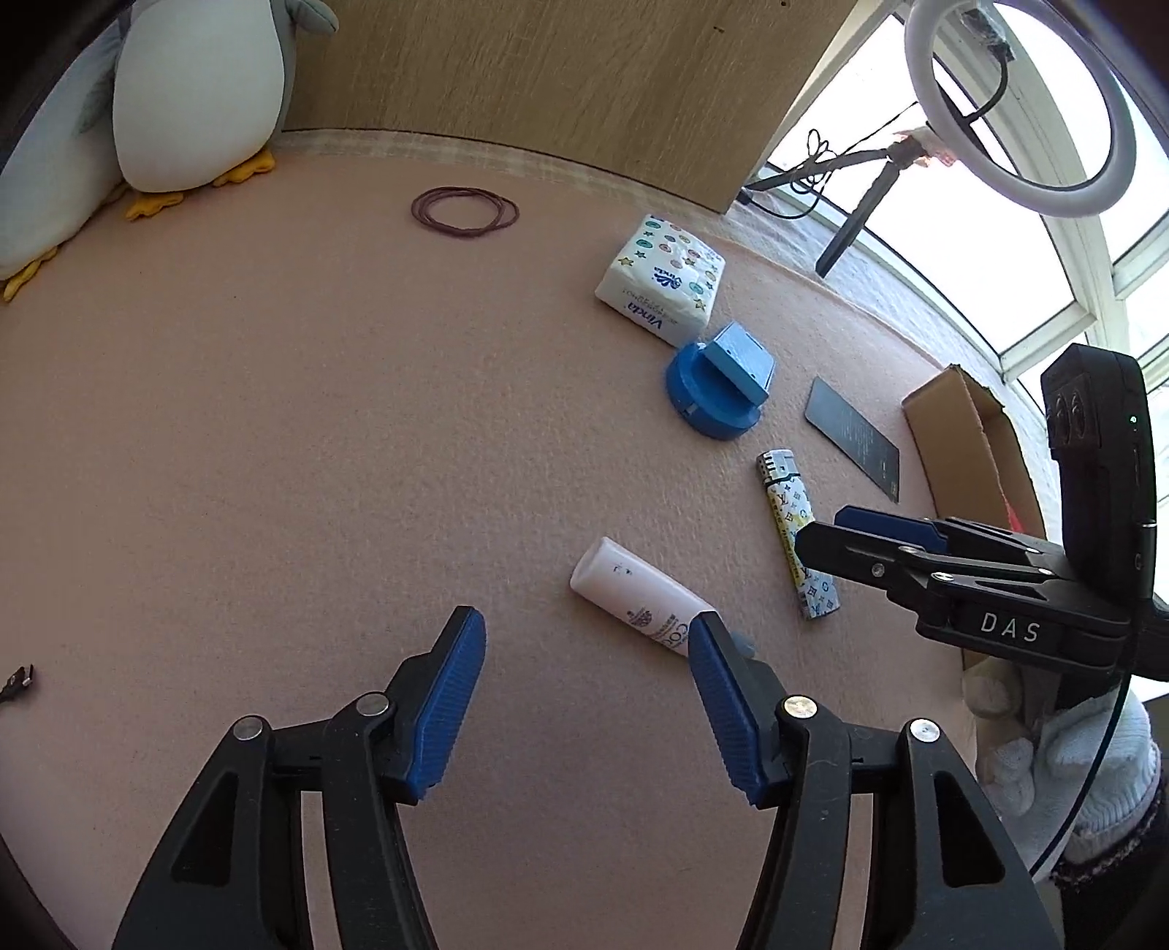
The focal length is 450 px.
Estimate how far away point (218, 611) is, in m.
0.103
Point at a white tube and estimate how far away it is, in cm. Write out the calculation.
Position in the image: (640, 596)
Edge pixels: (623, 623), (658, 569)
Apparent span = sqrt((658 - 623)**2 + (623 - 569)**2) = 64 px
Actual span ~ 2.1 cm
Distance from the camera = focal length * actual span / apparent span = 450 * 2.1 / 64 = 14.8 cm
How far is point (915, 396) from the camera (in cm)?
29.7
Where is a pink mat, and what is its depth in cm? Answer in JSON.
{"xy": [293, 439], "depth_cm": 13.2}
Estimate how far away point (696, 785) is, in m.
0.139
